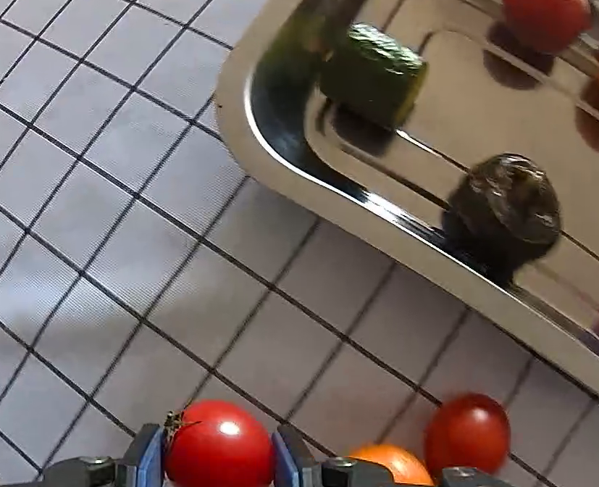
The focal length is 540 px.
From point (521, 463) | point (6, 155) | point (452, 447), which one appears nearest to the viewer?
point (452, 447)

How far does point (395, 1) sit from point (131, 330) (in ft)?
0.663

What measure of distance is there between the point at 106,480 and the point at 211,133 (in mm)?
172

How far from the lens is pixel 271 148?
0.653ft

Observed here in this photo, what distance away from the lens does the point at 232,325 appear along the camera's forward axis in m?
0.214

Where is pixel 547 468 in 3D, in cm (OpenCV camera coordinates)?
(11.0, 9.1, 20.0)

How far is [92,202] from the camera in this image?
22.7 centimetres

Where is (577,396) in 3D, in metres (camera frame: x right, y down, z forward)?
(0.124, 0.062, 0.207)

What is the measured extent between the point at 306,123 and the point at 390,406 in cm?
12.5

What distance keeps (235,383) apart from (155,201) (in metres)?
0.085

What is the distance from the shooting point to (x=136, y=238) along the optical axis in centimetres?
22.3

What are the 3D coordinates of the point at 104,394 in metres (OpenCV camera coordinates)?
(-0.080, 0.062, 0.207)

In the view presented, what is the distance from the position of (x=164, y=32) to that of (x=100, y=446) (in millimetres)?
198

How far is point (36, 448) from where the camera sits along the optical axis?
200 mm

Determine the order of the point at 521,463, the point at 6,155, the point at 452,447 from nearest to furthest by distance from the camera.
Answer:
the point at 452,447 < the point at 521,463 < the point at 6,155

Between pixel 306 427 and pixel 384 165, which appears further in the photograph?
pixel 384 165

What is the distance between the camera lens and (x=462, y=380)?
0.687 feet

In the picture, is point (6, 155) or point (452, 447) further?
point (6, 155)

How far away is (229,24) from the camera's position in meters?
0.250

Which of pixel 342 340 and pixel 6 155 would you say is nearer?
pixel 342 340

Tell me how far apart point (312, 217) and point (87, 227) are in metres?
0.098

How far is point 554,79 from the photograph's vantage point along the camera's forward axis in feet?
0.797

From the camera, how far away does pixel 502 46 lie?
0.809 feet
